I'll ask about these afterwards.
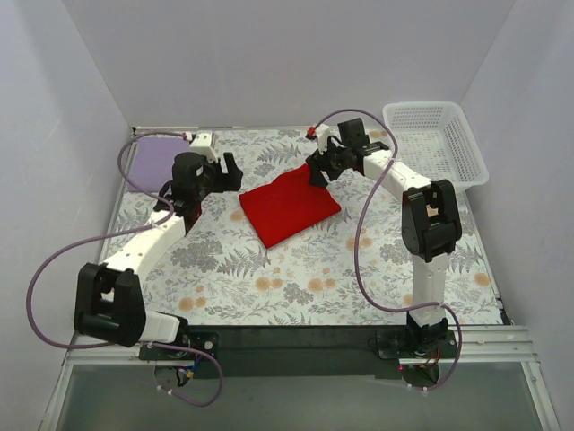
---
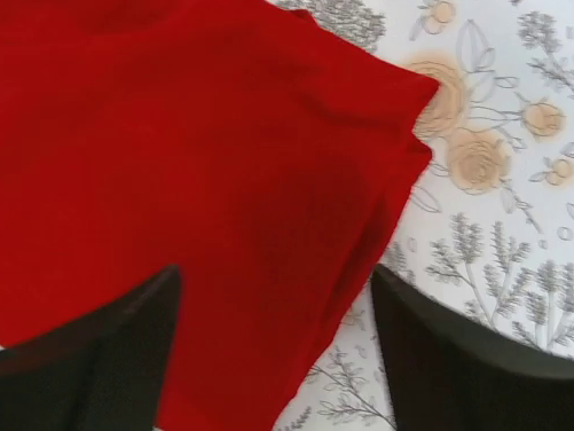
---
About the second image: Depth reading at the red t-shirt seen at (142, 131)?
22.1 centimetres.
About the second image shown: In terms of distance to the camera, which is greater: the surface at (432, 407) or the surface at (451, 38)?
The surface at (451, 38).
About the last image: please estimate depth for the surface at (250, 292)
22.2 centimetres.
